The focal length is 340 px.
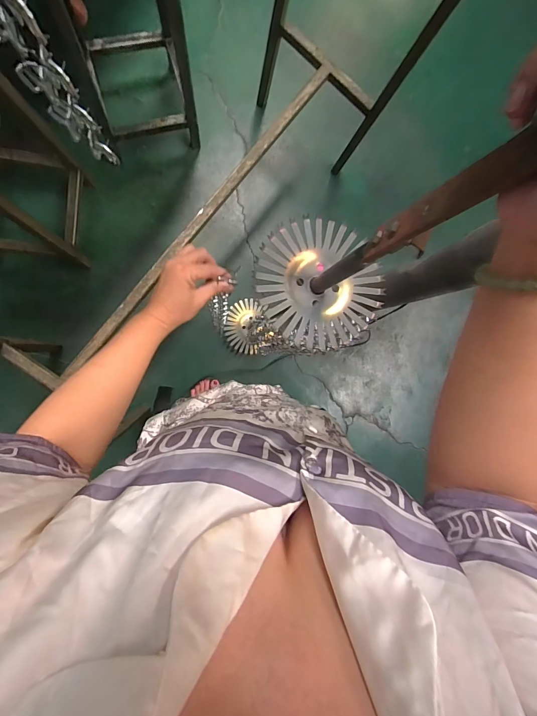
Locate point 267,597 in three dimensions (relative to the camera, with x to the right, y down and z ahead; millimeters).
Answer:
(-1, 138, 197)

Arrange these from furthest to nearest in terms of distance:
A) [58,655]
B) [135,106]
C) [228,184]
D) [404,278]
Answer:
[135,106] → [228,184] → [404,278] → [58,655]

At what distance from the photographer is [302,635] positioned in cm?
18.3

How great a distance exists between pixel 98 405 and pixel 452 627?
352 millimetres

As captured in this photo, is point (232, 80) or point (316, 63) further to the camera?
point (232, 80)

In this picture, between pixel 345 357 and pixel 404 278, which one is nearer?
pixel 404 278

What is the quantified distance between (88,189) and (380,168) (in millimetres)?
1114

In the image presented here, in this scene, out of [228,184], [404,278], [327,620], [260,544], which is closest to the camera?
[327,620]

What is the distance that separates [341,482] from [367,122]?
1.15 m

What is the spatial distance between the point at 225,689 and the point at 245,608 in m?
0.04

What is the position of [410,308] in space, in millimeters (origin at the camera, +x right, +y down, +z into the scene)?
(577, -203, 1390)

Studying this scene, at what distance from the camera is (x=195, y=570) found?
0.18 meters

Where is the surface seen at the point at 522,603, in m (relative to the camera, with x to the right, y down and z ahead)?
(0.152, 0.146, 0.204)

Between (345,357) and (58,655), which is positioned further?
(345,357)

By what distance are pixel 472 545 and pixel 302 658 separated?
0.14 m

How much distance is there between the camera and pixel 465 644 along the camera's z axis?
0.18 metres

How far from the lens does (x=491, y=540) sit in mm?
234

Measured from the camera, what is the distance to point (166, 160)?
125.6 cm

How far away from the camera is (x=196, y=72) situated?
1244 mm

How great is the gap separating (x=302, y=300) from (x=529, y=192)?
0.37m

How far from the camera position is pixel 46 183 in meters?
1.37

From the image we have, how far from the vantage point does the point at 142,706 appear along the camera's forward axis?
12.6 centimetres

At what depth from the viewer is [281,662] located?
16.9cm
